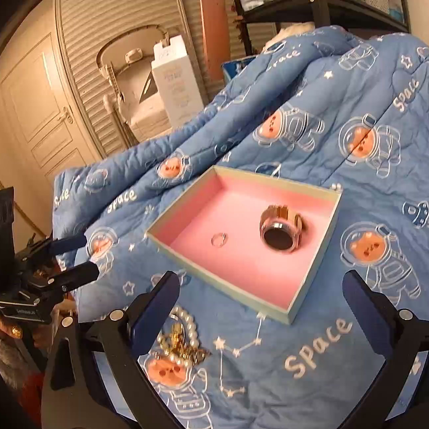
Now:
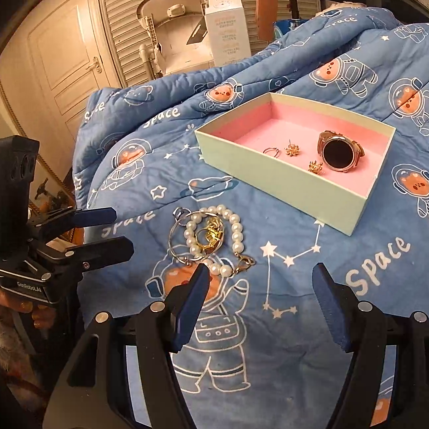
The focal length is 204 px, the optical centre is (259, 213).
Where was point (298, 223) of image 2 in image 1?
[242, 318]
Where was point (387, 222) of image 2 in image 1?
[328, 305]
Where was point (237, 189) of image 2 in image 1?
[191, 286]
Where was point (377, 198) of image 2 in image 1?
[322, 277]
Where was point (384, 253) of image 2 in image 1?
[322, 338]
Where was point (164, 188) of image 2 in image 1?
[132, 285]
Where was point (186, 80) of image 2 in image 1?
[137, 159]
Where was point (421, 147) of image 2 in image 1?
[379, 191]
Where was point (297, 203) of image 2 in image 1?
[239, 301]
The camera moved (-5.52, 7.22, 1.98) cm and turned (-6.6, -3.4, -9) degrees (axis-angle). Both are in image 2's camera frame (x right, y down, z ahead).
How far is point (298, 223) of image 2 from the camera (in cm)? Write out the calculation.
Same point in image 1: (242, 318)
Lens distortion: too large to triangulate
Estimated depth: about 17.9 cm
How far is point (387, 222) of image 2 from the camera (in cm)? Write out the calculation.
Same point in image 1: (328, 305)
Lens distortion: too large to triangulate
Estimated depth: about 16.5 cm
